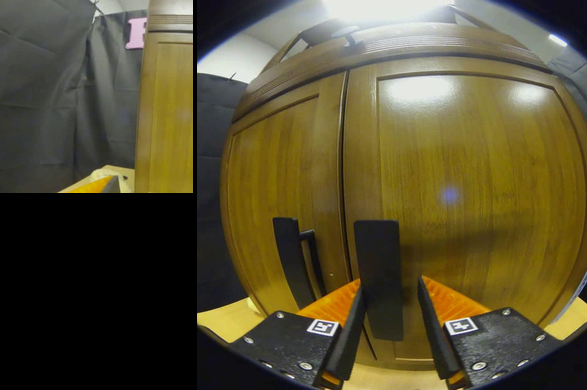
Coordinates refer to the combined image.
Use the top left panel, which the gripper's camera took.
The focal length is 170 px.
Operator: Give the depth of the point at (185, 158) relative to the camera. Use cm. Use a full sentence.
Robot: Measured from the camera, the point at (185, 158) is 34.2cm away.
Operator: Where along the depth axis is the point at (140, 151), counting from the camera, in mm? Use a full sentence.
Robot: The depth of the point at (140, 151) is 393mm.
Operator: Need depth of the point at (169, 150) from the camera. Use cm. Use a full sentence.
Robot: The depth of the point at (169, 150) is 36.2cm.
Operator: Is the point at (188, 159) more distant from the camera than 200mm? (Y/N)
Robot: Y
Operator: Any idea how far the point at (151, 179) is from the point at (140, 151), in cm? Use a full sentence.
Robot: The distance separating the point at (151, 179) and the point at (140, 151) is roughly 9.7cm.
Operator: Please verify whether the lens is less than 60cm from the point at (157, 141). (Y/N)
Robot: Y
